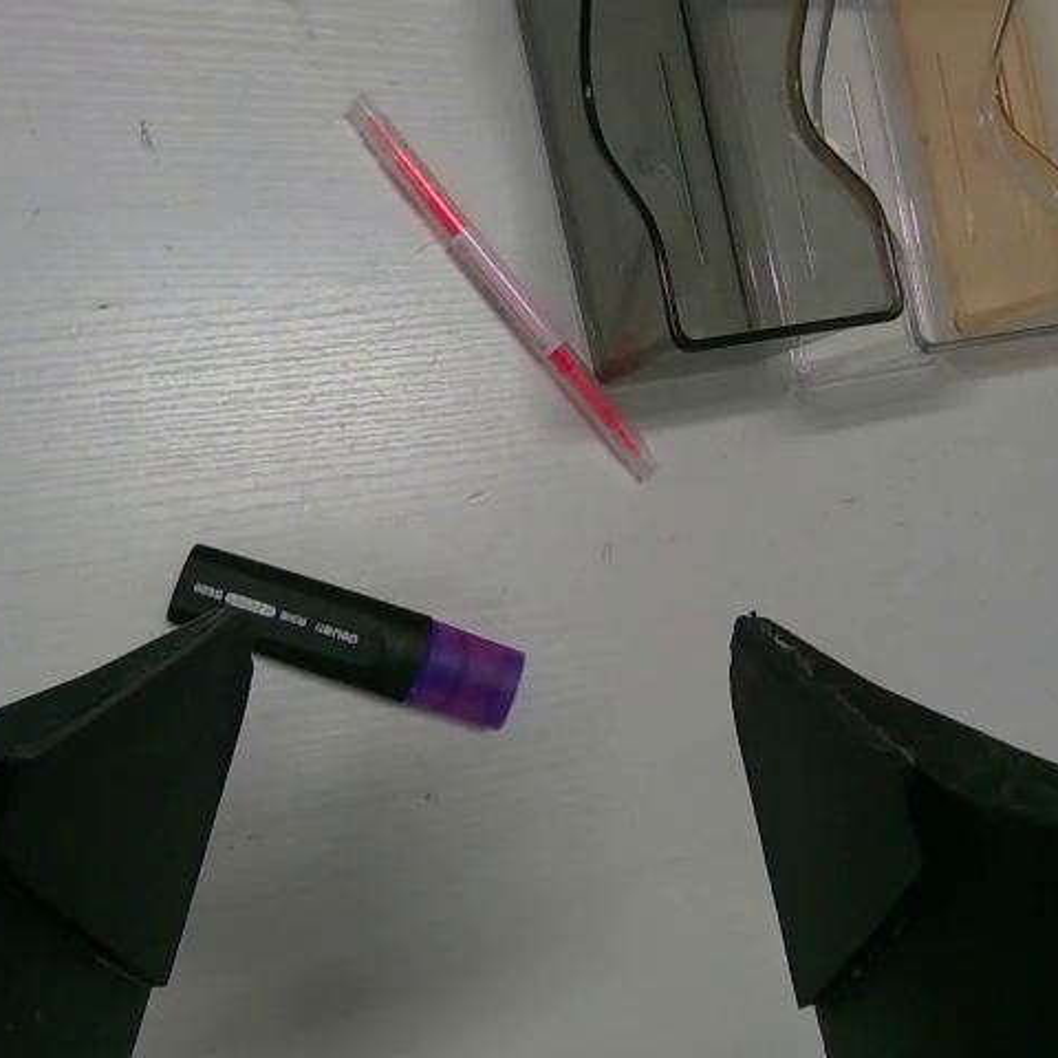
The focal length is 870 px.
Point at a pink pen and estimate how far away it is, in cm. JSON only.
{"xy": [380, 133], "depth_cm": 27.7}
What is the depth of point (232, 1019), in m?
0.252
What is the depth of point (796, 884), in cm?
11.3
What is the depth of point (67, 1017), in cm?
9.2
